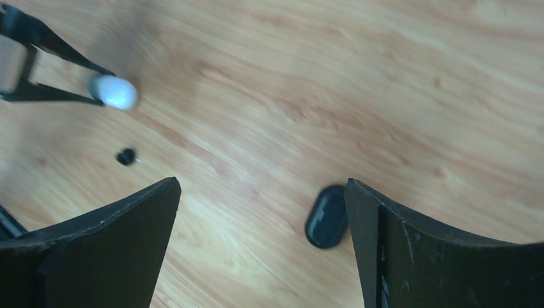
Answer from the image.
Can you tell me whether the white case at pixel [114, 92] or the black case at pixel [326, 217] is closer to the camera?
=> the black case
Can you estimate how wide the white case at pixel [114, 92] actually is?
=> 3.8 centimetres
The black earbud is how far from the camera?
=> 36.8 centimetres
